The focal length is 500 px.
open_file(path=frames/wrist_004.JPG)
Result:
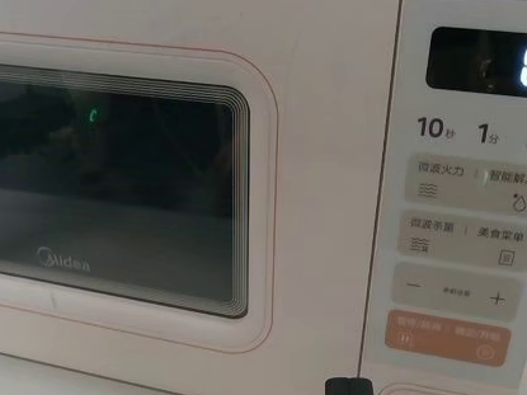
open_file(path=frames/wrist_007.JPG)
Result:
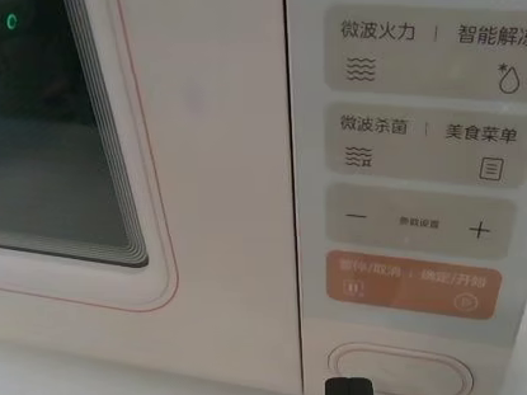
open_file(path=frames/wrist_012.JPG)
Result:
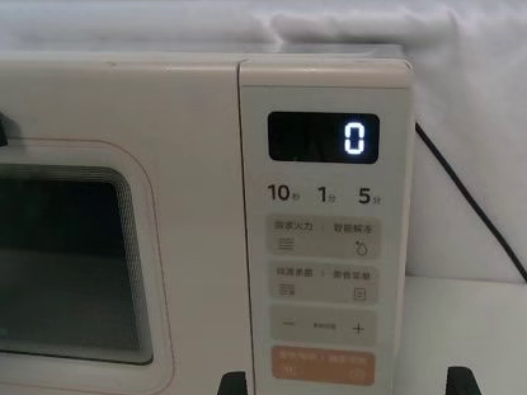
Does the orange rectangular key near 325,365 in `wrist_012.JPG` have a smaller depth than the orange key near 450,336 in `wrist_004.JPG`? No
